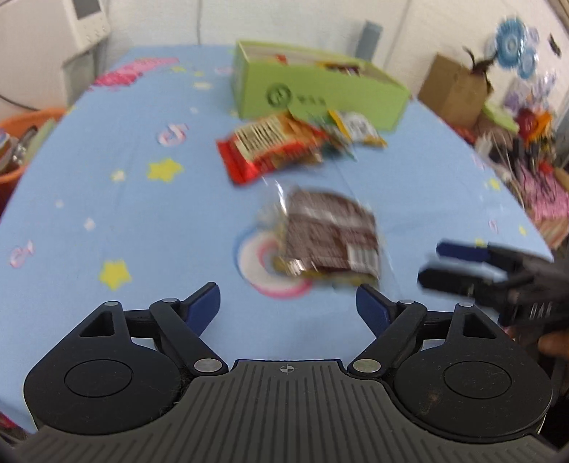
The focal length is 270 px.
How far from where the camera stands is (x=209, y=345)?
6.68 inches

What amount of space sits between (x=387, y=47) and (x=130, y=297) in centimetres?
105.1

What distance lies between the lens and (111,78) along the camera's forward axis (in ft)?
1.375

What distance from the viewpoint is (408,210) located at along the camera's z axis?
12.16 inches

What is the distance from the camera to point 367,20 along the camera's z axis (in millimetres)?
672

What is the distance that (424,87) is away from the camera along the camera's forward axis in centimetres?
89.7

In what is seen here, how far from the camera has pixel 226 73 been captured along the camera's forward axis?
1.629 feet

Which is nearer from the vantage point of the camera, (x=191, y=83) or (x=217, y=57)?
(x=191, y=83)

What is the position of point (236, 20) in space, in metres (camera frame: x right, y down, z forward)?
(-0.148, -0.631, 0.618)

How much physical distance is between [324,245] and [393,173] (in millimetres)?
216

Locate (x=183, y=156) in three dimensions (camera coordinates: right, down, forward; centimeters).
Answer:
(-11.7, -8.6, 28.9)

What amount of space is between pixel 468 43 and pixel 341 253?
124.0 centimetres

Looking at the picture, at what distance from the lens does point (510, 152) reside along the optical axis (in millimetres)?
745

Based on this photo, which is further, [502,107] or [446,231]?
[502,107]

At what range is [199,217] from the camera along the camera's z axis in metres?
0.238

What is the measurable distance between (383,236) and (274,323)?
0.149 meters

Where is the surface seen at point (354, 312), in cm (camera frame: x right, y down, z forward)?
(5.7, 6.6, 20.8)

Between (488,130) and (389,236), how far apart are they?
99.9 centimetres

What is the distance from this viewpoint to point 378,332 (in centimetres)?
11.1

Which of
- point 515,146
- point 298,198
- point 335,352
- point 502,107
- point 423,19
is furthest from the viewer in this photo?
point 502,107

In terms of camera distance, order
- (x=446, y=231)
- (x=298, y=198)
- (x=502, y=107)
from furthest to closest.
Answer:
(x=502, y=107) > (x=446, y=231) > (x=298, y=198)

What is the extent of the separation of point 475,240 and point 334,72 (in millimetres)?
312

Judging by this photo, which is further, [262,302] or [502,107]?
[502,107]
